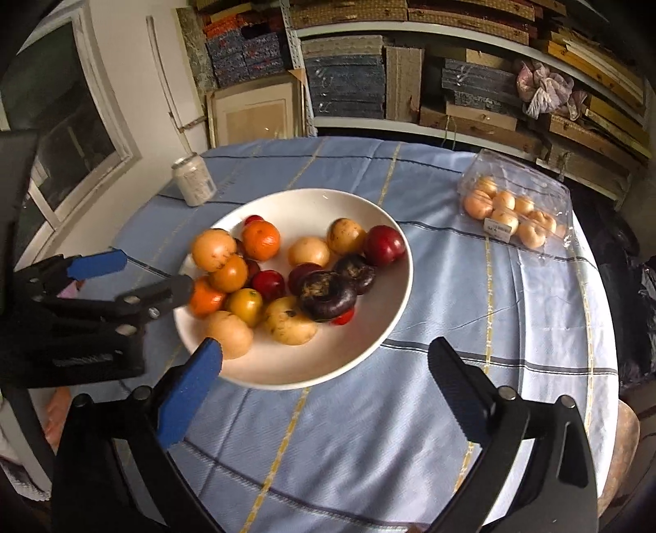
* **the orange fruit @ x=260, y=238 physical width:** 1.6 in
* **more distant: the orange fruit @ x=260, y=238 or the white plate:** The orange fruit
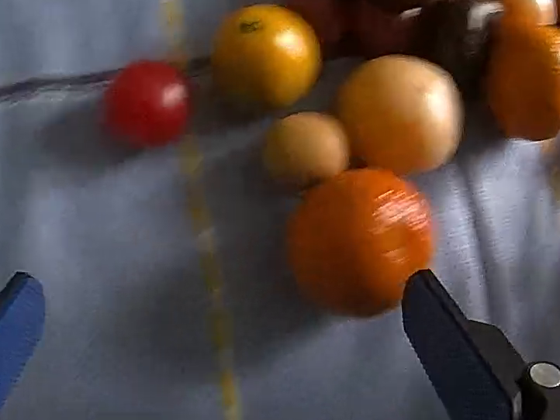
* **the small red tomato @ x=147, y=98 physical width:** 1.1 in
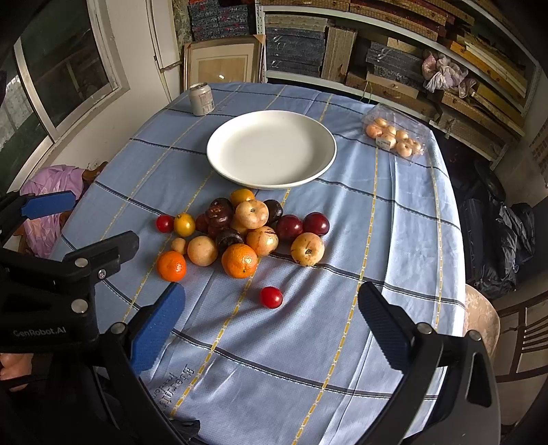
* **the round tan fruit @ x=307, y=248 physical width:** 1.8 in
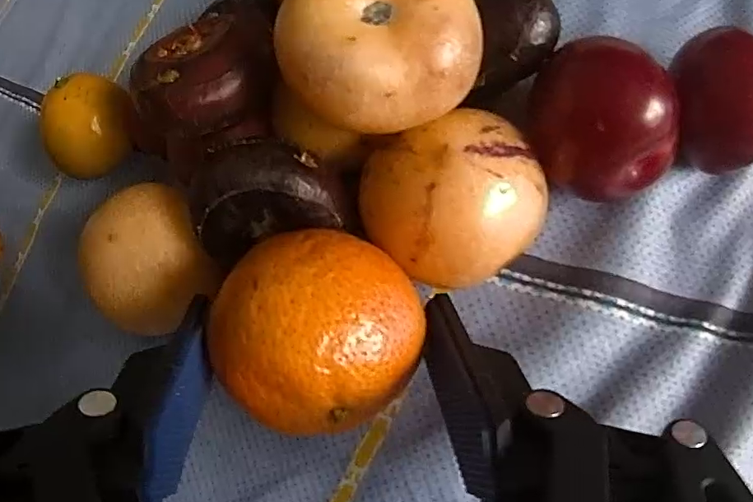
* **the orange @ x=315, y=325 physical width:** 1.7 in
